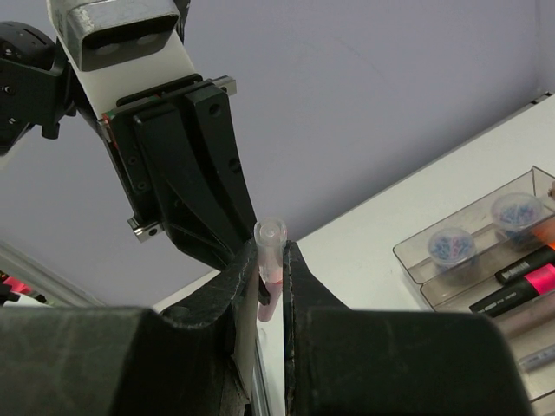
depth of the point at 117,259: 67.3 centimeters
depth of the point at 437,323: 3.3 centimeters
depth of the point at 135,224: 22.4 centimeters
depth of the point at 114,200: 60.2 centimeters
